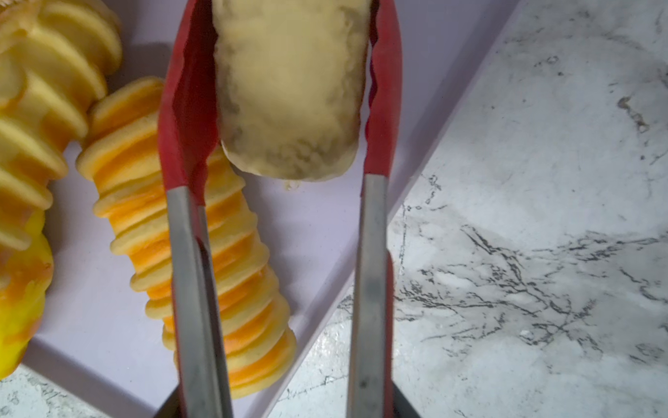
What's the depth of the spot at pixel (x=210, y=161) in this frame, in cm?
14.0 cm

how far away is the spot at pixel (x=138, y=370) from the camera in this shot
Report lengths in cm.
18.8 cm

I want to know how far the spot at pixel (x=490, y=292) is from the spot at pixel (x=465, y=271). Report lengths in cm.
1.7 cm

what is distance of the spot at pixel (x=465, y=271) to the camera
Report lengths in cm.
18.6 cm

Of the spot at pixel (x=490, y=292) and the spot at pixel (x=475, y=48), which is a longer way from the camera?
The spot at pixel (x=490, y=292)

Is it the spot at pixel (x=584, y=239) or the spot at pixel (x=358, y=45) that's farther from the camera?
The spot at pixel (x=584, y=239)

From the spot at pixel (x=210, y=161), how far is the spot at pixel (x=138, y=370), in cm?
13.9 cm

